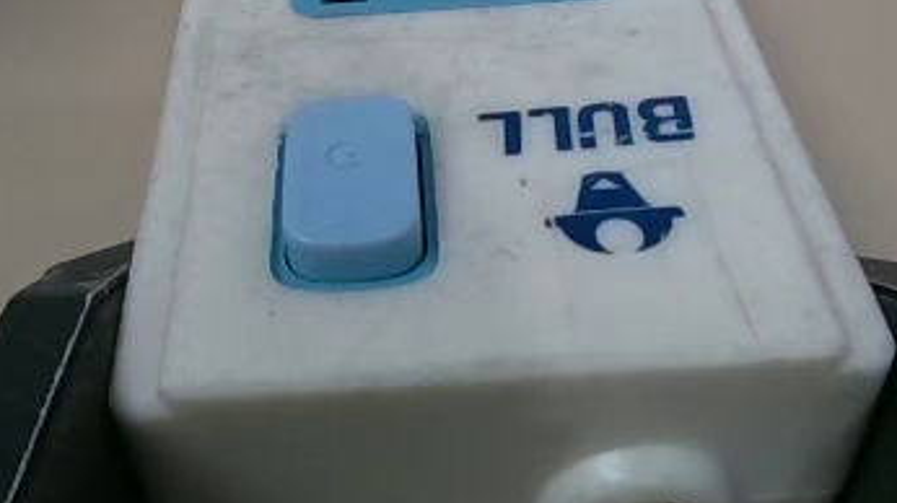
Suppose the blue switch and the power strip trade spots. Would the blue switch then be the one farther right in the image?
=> yes
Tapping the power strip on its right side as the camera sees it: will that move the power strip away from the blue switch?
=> no
